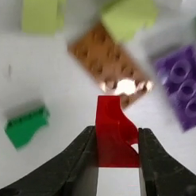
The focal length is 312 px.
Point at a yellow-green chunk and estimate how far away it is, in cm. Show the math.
Pixel: (43, 4)
Edges: (23, 3), (65, 6)
Span in the image = √((65 - 23)² + (6 - 3)²) = 42 px
Physical span ≈ 2.5 cm
Distance = focal length · physical span / span in the image = 312 · 2.5 / 42 = 18.6 cm
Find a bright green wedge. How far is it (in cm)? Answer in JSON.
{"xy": [27, 126], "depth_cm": 22.7}
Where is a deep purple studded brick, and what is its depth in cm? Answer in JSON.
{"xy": [187, 86], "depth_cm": 22.9}
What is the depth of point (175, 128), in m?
0.265
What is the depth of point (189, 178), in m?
0.084
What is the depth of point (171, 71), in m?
0.219
